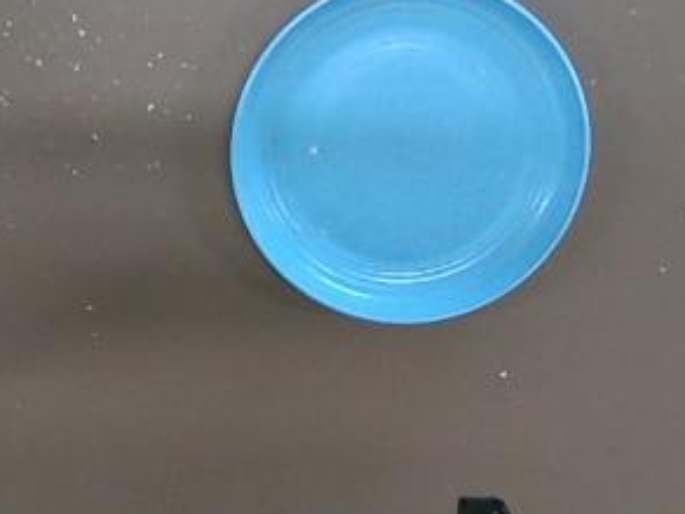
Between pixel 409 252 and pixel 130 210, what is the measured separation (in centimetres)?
16.5

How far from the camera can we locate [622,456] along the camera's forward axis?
60.8cm

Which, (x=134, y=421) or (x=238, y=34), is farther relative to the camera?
(x=134, y=421)

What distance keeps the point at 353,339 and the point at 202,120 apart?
0.530ft

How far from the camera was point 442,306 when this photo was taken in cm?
53.9

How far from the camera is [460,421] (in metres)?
0.588

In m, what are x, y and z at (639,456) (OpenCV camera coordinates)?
(0.186, 0.125, 0.609)

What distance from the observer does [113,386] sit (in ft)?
1.826

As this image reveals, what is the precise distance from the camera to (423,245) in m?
0.540

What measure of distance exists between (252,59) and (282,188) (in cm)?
7.6

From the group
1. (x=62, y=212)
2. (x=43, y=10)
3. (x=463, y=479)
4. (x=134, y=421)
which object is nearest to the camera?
(x=43, y=10)

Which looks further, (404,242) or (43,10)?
(404,242)

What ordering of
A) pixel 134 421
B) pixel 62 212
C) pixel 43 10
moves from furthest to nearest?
pixel 134 421
pixel 62 212
pixel 43 10

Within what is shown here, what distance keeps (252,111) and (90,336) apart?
17.2 cm

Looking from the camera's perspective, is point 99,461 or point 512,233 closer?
point 512,233

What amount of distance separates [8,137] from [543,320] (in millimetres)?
336

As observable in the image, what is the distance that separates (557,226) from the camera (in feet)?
1.729

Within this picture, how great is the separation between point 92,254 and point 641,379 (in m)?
0.345

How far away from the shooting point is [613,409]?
596 millimetres

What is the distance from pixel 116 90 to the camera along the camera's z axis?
49.9cm

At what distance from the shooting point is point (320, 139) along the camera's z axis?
1.689ft

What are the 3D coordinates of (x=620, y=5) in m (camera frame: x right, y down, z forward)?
(0.155, -0.141, 0.515)

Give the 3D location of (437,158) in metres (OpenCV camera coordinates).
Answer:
(0.053, -0.057, 0.525)
